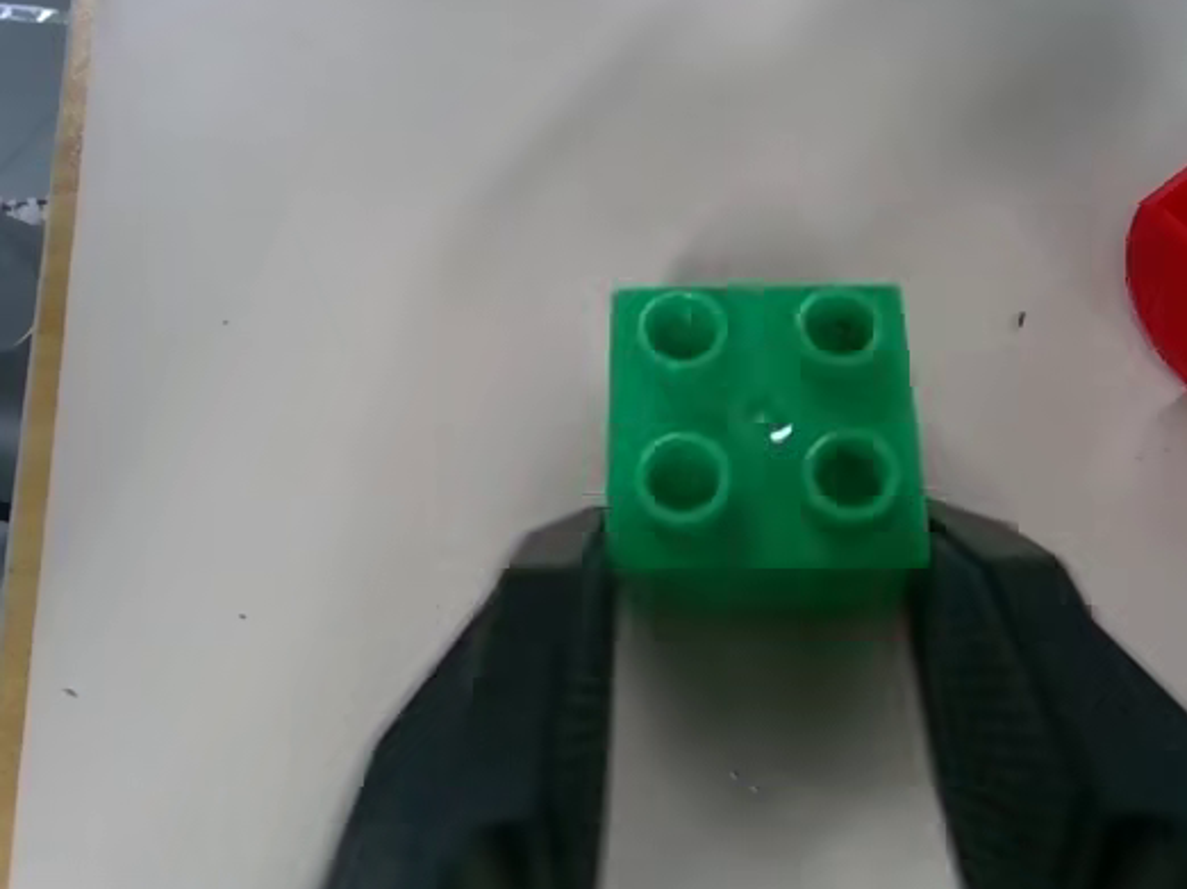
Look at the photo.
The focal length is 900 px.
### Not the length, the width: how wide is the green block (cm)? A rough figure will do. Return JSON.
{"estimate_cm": 3}

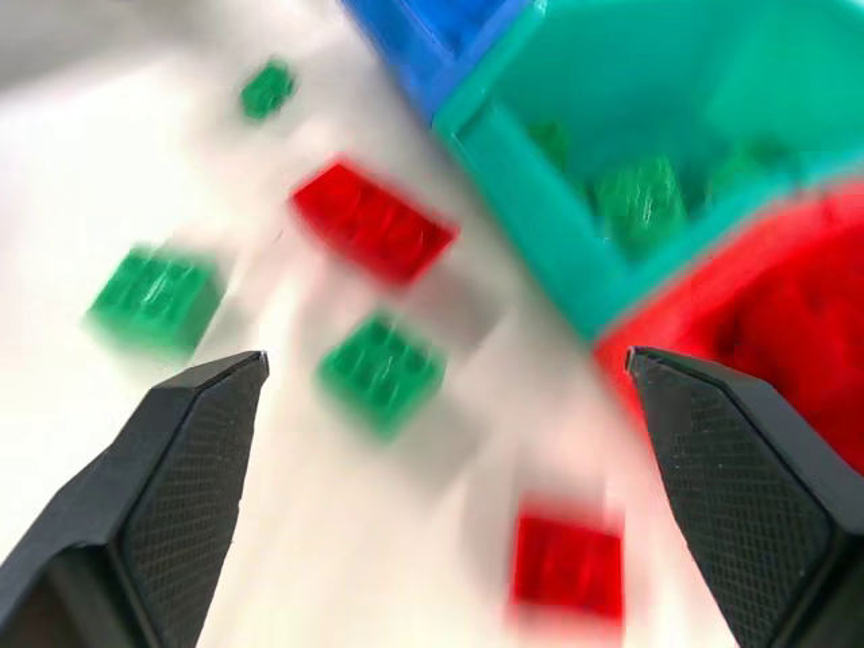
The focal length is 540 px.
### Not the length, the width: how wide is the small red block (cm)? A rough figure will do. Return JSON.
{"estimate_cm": 3}

